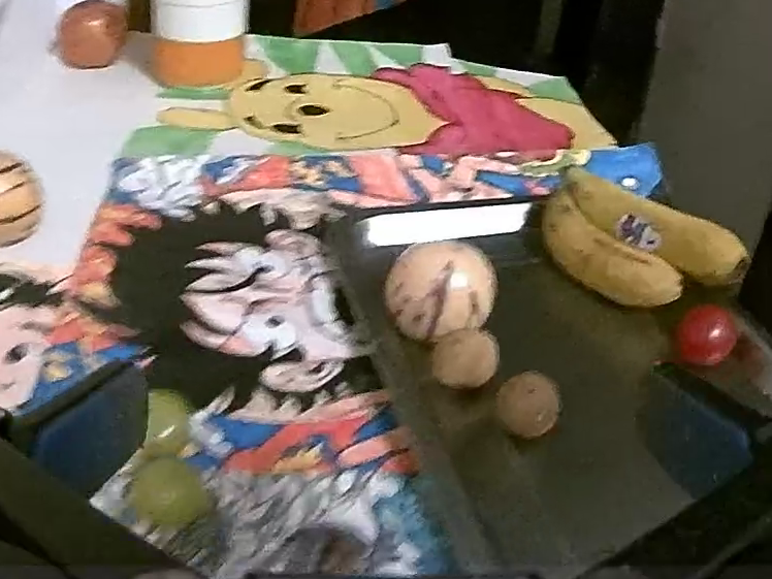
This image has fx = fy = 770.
* **the brown ball width across (inches):** 1.1
* **camera-to-brown ball distance (inches):** 12.3
